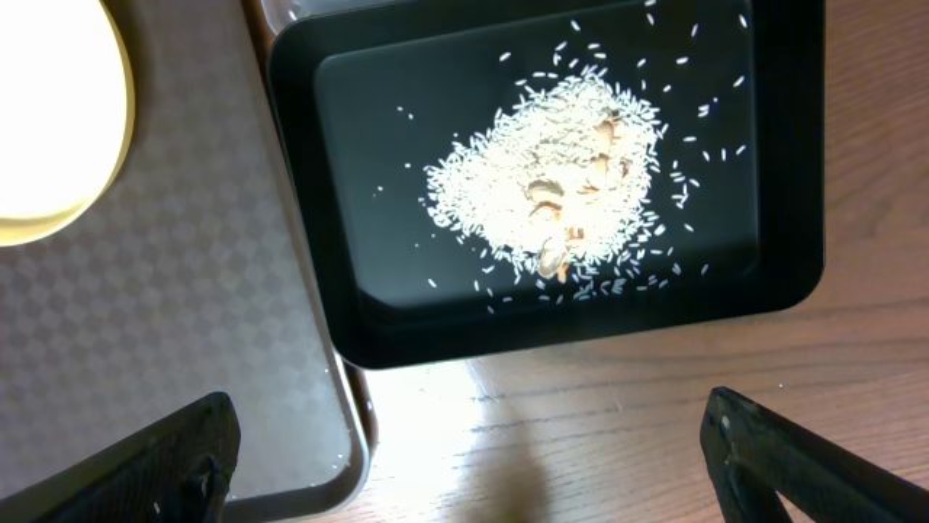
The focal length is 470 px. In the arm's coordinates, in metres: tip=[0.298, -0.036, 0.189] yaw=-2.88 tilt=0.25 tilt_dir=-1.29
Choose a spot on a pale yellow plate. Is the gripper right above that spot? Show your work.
Pale yellow plate: at (66, 86)
Where the gripper would land: (463, 257)
Gap right in the image ≈ -0.233 m
Gap up in the image ≈ 0.101 m
Image right, in the arm's axes = (cos(yaw), sin(yaw)) = (cos(-2.88), sin(-2.88)) = (-0.966, -0.259)
Image up, in the arm's axes = (-sin(yaw), cos(yaw)) = (0.259, -0.966)
Move = gap right * image right + gap up * image up = -0.233 * (-0.966, -0.259) + 0.101 * (0.259, -0.966) = (0.251, -0.037) m
New position = tip + move = (0.298, -0.036) + (0.251, -0.037) = (0.549, -0.073) m
Length of the move = sqrt(0.251^2 + (-0.037)^2) = 0.254 m
Lined up (within 0.02 m)? 0.254 >= 0.02, so no
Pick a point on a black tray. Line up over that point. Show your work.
Black tray: at (366, 63)
Where the gripper would land: (463, 257)
Gap right in the image ≈ -0.057 m
Gap up in the image ≈ 0.113 m
Image right, in the arm's axes = (cos(yaw), sin(yaw)) = (cos(-2.88), sin(-2.88)) = (-0.966, -0.259)
Image up, in the arm's axes = (-sin(yaw), cos(yaw)) = (0.259, -0.966)
Move = gap right * image right + gap up * image up = -0.057 * (-0.966, -0.259) + 0.113 * (0.259, -0.966) = (0.084, -0.094) m
New position = tip + move = (0.298, -0.036) + (0.084, -0.094) = (0.382, -0.130) m
Length of the move = sqrt(0.084^2 + (-0.094)^2) = 0.126 m
Lined up already (within 0.02 m)? 0.126 >= 0.02, so no
